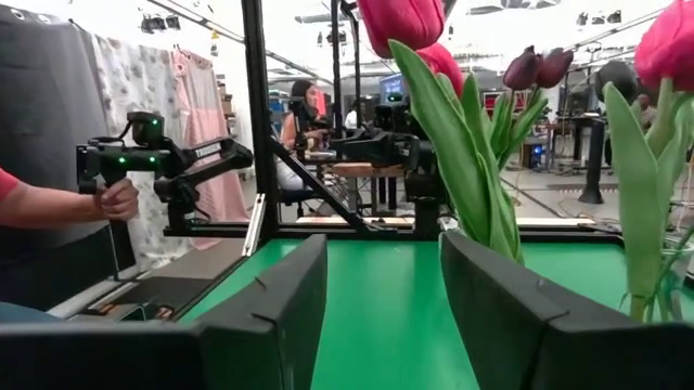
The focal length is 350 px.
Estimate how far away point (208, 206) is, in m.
3.260
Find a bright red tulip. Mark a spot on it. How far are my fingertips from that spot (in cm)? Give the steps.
Where the fingertips would meet: at (379, 251), depth ≈ 10.9 cm
Bright red tulip: at (406, 21), depth ≈ 13.1 cm
Forward = object depth - fingertip depth = 13.1 - 10.9 = 2.2 cm
Right of the fingertips ≈ 1.2 cm
Down from the fingertips ≈ -8.3 cm
Distance = √(forward² + right² + down²) = √(2.2² + 1.2² + (-8.3)²) = 8.7 cm
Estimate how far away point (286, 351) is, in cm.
6.6
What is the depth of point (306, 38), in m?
5.105
